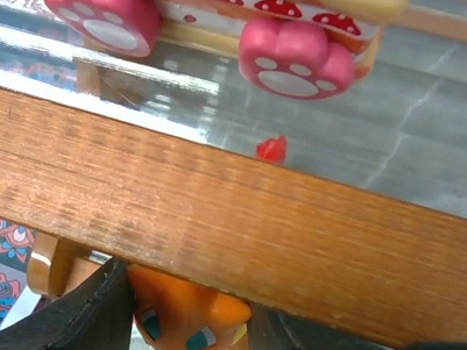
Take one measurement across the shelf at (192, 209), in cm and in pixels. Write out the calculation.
True size ≈ 1.9 cm
Edge pixels: (174, 272), (210, 148)
Size in the image = √((210 - 174)² + (272 - 148)²) = 129 px
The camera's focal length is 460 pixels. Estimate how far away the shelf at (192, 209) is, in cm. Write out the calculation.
Depth = focal length · true size / size in the image = 460 · 1.9 / 129 = 6.8 cm
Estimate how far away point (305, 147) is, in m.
0.221
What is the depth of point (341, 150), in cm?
21.9
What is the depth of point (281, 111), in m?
0.224
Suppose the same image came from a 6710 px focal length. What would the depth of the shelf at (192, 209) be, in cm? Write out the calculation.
Depth = focal length · true size / size in the image = 6710 · 1.9 / 129 = 98.8 cm
